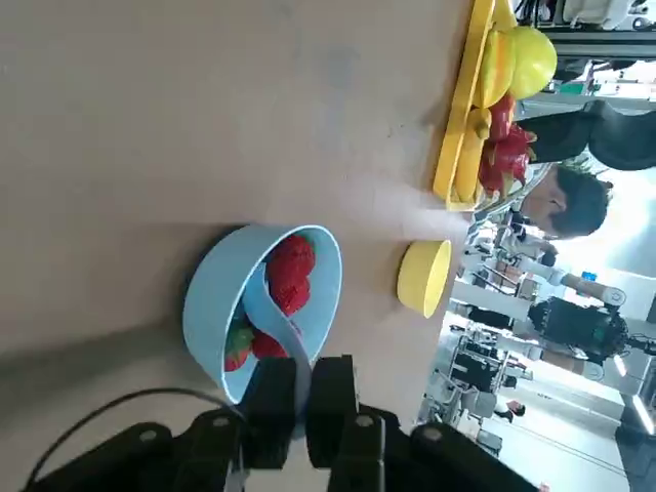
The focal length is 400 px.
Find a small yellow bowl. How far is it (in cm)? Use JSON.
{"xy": [426, 258], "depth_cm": 53.8}
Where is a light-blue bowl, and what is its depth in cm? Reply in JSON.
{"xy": [221, 276], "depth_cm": 20.8}
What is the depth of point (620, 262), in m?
6.109
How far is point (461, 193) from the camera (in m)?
0.674
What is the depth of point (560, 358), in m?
2.247
